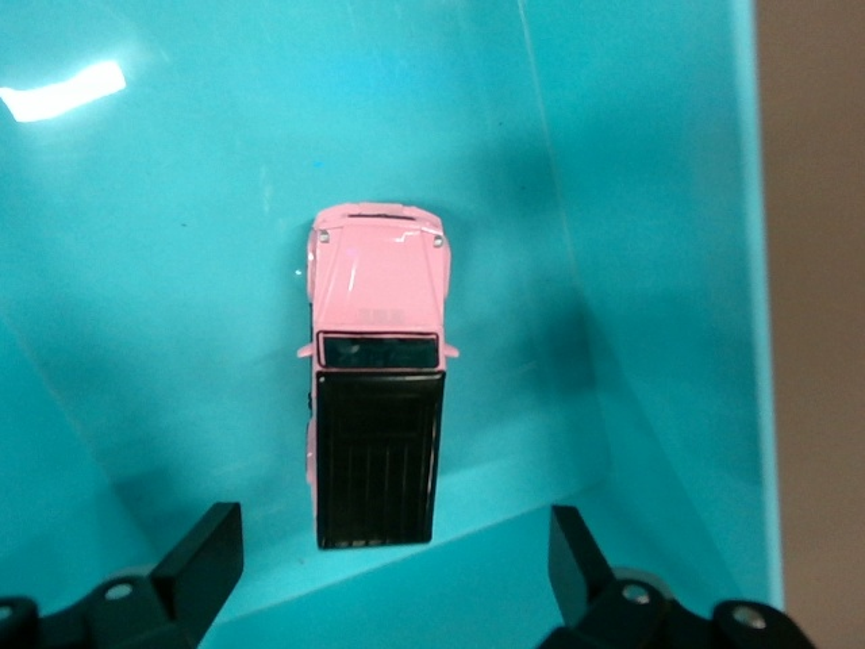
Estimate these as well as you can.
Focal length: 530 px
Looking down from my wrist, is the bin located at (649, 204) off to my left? No.
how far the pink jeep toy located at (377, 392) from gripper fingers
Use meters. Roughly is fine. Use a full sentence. The straight-line distance between the gripper tips and the pink jeep toy located at (377, 392) is 0.04 m.
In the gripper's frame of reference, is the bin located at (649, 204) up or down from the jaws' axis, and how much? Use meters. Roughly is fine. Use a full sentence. The TCP, moving up or down in the end effector's frame to center on the bin located at (649, 204), needs to go 0.10 m up.
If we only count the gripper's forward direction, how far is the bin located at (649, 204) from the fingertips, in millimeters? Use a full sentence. In the gripper's forward direction, the gap from the tips to the bin located at (649, 204) measures 6 mm.
